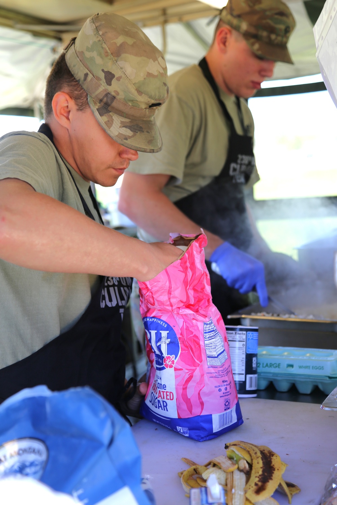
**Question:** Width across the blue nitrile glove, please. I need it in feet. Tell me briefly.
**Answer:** 0.3 feet wide.

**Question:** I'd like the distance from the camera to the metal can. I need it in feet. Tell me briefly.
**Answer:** 4.4 feet or so.

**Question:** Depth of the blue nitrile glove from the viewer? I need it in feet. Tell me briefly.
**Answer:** I'd estimate 5.6 feet.

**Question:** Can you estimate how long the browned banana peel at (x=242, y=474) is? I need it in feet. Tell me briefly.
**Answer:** Around 0.6 feet long.

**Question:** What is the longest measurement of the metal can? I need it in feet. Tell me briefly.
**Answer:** Somewhere around 0.5 feet.

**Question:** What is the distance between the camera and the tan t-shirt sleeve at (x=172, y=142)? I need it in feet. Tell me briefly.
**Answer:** Around 5.9 feet.

